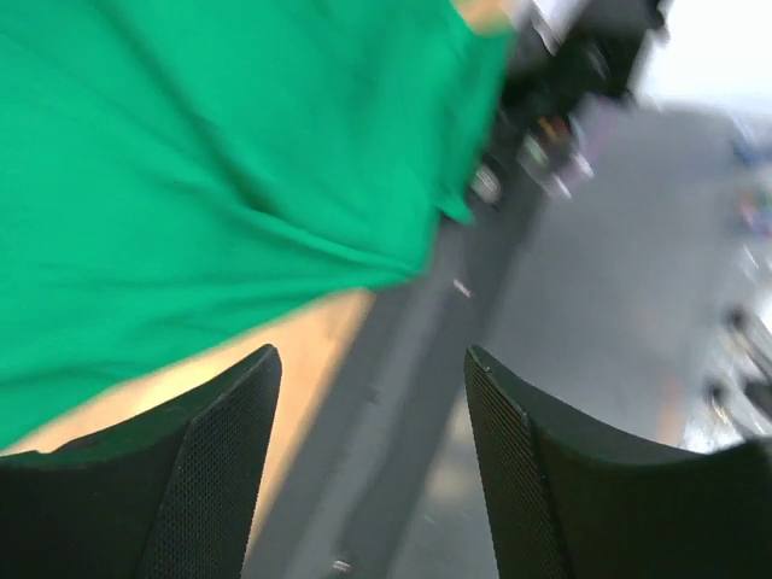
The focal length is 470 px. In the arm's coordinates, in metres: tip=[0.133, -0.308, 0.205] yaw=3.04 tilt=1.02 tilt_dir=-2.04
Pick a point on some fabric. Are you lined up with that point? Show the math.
Fabric: at (221, 163)
Going straight down, the gripper lands at: (236, 328)
Gap right in the image: about -0.013 m
Gap up in the image: about 0.107 m
Image right, in the arm's axes = (cos(yaw), sin(yaw)) = (cos(3.04), sin(3.04)) = (-0.995, 0.101)
Image up, in the arm's axes = (-sin(yaw), cos(yaw)) = (-0.101, -0.995)
Move = gap right * image right + gap up * image up = -0.013 * (-0.995, 0.101) + 0.107 * (-0.101, -0.995) = (0.002, -0.108) m
Goal = tip + move = (0.133, -0.308) + (0.002, -0.108) = (0.135, -0.416) m
Distance to move = sqrt(0.002^2 + (-0.108)^2) = 0.108 m
Lined up (within 0.02 m)? 0.108 >= 0.02, so no
